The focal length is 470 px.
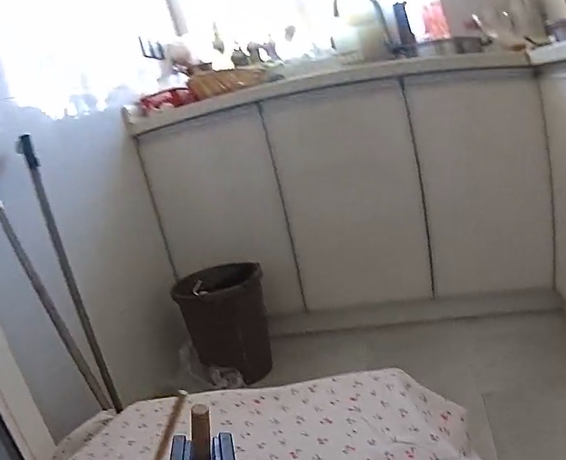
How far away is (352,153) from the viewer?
1.307m

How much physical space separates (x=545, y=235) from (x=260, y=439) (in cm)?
109.2

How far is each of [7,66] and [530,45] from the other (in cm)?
145.8

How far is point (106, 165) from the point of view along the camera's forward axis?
123.2 centimetres

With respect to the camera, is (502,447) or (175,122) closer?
(502,447)

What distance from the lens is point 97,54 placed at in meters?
1.282

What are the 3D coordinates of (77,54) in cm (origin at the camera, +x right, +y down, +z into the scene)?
(-54.8, -52.9, 117.7)

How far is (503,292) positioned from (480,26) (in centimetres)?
91.1

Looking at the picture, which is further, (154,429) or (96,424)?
(96,424)

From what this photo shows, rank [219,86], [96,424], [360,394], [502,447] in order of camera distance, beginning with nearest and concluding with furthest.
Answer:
[360,394] < [96,424] < [502,447] < [219,86]

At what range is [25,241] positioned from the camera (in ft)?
2.799

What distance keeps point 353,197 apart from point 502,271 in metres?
0.506

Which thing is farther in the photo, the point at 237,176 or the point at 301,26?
the point at 301,26

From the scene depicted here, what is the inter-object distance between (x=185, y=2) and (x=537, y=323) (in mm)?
1865

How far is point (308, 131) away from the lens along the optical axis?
1312 mm

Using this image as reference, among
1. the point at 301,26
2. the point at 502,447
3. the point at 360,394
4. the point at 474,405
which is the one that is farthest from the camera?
the point at 301,26

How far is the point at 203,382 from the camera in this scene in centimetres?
120.3

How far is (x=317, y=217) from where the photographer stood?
137.0 cm

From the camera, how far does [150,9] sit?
1741 mm

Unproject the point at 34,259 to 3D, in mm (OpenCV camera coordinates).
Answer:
(-510, 45, 869)

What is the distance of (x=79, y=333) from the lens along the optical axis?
92.7 cm

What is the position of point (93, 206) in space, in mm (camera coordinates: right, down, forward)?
(-480, -75, 1134)

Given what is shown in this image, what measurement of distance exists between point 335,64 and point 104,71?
831mm
